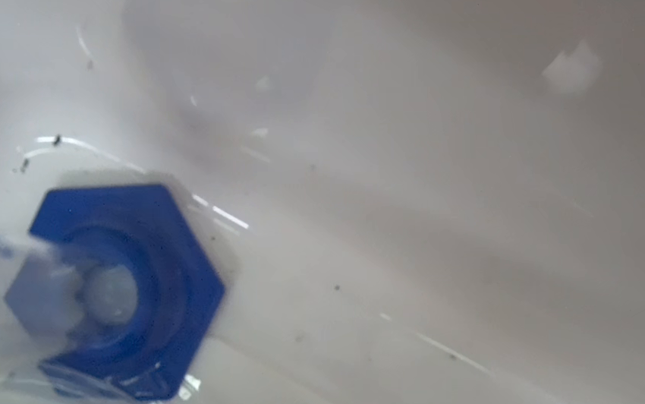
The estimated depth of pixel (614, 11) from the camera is 11 centimetres.
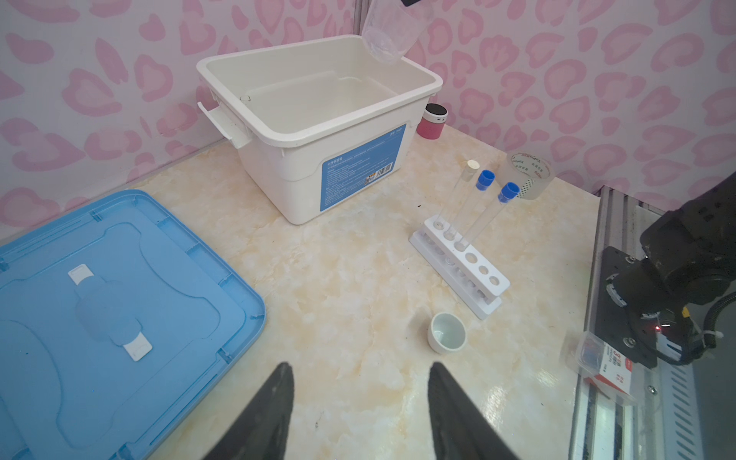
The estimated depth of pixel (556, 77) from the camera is 56 centimetres.
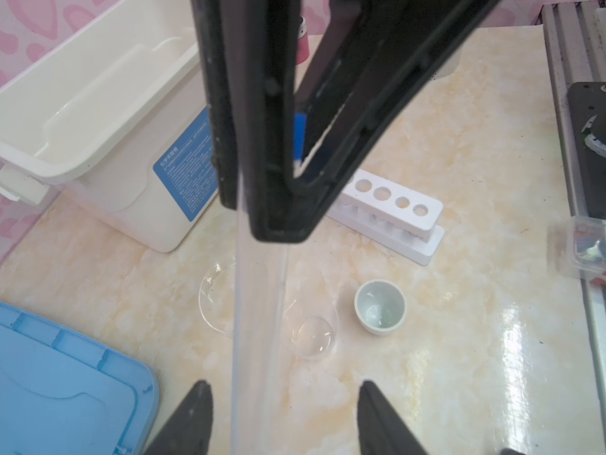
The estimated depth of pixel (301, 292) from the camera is 32 centimetres.
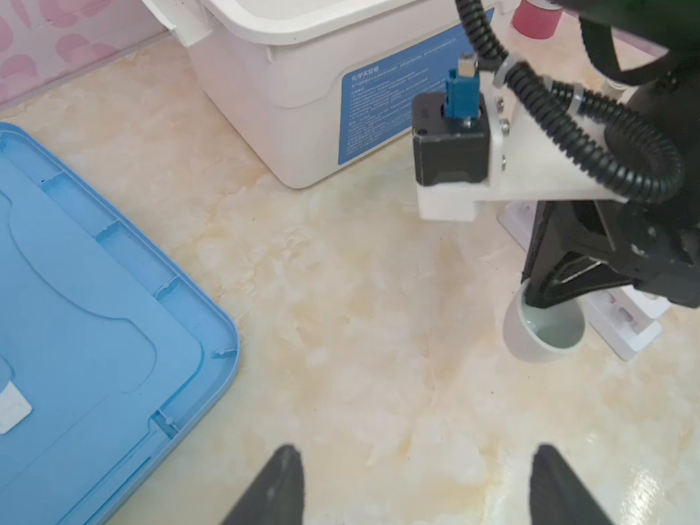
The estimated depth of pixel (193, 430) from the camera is 32 centimetres.
